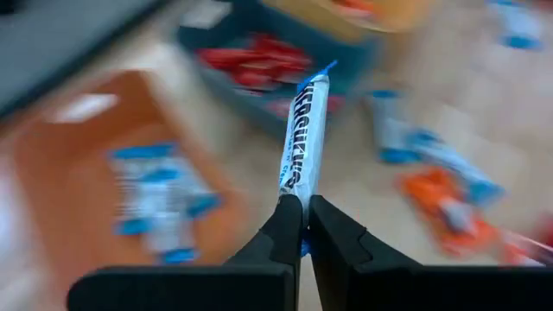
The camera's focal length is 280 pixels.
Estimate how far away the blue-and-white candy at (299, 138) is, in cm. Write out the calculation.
True size ~ 1.5 cm
Edge pixels: (286, 136), (322, 142)
Size in the image = sqrt((322 - 286)**2 + (142 - 136)**2) = 36 px
Distance from the camera = focal length * true size / size in the image = 280 * 1.5 / 36 = 11.7 cm
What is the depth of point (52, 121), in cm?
26.0
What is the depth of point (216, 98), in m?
0.334
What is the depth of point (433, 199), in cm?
27.4
